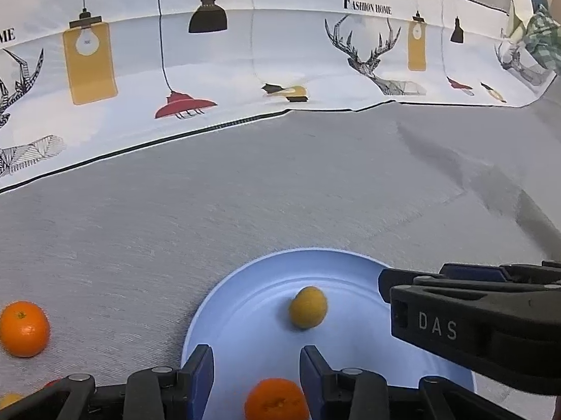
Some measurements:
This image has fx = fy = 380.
How wide is the small yellow fruit seen at (309, 307) where the fingers would close on it?
A. 0.048 m B. 0.025 m C. 0.013 m D. 0.090 m
Answer: B. 0.025 m
Say the depth of the blue plate seen at (241, 320).
A. 0.525 m B. 1.052 m C. 0.262 m
Answer: C. 0.262 m
Seen from the camera, which is farther off, the small yellow fruit seen at (309, 307) or the orange seen at (275, 410)?
A. the orange B. the small yellow fruit
Answer: B. the small yellow fruit
